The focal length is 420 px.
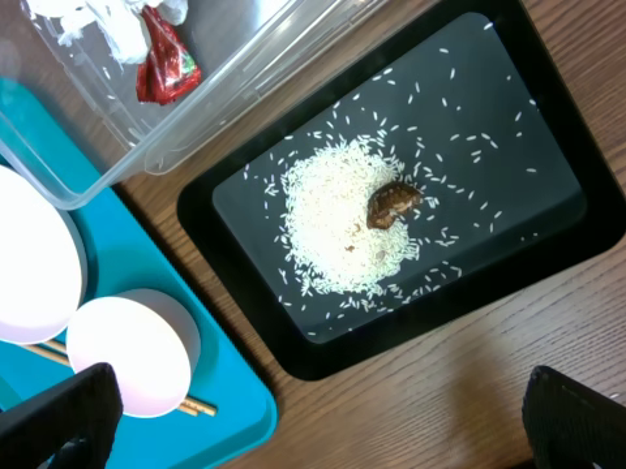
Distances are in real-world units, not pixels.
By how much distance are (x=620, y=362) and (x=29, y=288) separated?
21.09 inches

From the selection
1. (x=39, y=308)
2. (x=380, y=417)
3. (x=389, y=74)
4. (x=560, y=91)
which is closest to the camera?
(x=560, y=91)

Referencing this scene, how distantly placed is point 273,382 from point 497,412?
20.1 centimetres

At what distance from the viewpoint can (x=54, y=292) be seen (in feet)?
1.377

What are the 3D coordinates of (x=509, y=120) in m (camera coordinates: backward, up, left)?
(-0.288, 0.079, -0.136)

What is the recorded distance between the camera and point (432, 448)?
386 mm

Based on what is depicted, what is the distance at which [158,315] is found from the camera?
35.0 cm

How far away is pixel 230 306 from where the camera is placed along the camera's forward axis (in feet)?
1.275

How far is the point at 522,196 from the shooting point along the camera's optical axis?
301 mm

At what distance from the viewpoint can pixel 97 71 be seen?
1.107ft

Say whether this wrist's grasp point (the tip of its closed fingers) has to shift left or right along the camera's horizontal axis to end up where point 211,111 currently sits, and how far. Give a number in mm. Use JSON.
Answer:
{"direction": "left", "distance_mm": 74}

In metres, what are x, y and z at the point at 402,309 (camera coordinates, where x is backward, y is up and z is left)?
(-0.348, -0.062, -0.074)

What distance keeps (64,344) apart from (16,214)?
143mm

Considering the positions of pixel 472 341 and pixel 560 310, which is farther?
pixel 472 341

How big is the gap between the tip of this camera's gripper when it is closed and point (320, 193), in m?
0.246

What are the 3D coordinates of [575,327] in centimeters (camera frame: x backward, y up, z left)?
(-32.2, -7.2, -20.4)

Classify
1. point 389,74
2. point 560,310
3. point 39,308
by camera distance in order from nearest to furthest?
point 389,74 → point 560,310 → point 39,308

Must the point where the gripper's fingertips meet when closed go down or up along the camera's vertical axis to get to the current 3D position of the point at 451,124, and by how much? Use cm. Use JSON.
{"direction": "up", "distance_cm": 11.3}

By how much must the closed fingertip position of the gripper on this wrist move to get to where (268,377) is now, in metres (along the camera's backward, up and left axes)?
(-0.308, -0.101, 0.044)

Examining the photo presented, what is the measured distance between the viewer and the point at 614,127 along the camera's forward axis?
0.907 feet

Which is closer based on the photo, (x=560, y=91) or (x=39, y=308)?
(x=560, y=91)

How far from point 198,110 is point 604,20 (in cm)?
26.0

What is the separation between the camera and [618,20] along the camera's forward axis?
258 mm

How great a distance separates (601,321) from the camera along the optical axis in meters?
0.316

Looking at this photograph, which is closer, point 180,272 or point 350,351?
point 350,351

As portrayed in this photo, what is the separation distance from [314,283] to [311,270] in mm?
12

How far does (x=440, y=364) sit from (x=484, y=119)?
0.202 meters
